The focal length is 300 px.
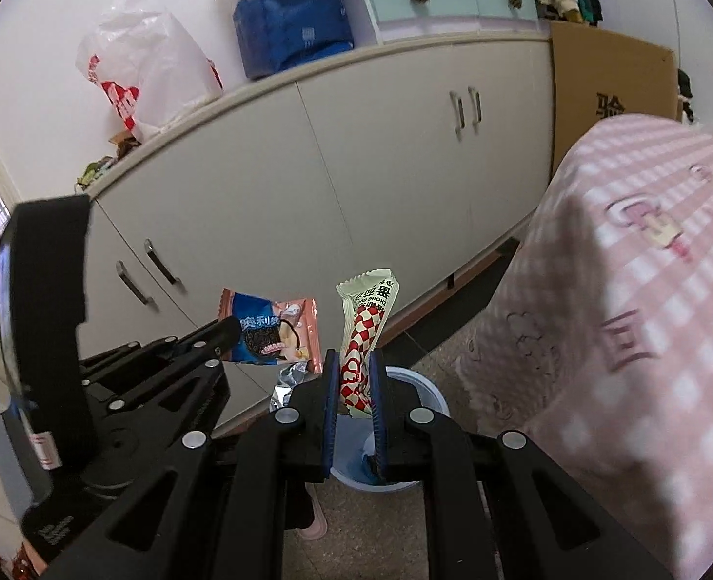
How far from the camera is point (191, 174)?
15.69 inches

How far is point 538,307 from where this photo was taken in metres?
0.207

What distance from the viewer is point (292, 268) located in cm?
60.9

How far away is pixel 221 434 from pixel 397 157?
0.914 m

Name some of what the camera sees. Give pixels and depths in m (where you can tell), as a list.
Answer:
- blue-and-pink cookie wrapper [273, 333]: 0.213 m
- pink checked cloth [645, 274]
- bin [431, 391]: 0.516 m
- checked snack wrapper [365, 333]: 0.130 m

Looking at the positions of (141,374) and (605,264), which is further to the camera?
(141,374)

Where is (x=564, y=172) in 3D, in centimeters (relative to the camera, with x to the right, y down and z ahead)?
(14.4, -8.0, 15.8)

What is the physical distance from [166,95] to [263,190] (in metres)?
0.290

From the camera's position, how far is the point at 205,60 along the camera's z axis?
1.403 feet

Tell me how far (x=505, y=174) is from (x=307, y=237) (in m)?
0.655

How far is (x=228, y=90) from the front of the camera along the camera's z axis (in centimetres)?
68.0

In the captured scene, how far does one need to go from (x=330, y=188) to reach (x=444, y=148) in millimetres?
305

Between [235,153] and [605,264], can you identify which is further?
[235,153]

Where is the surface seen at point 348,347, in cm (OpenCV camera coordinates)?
(-0.3, 2.5, 12.8)

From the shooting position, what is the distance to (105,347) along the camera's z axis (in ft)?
1.495

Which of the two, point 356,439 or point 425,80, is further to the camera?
point 356,439

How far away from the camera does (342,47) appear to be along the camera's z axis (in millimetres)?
518

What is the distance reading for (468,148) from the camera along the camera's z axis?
67.1 cm
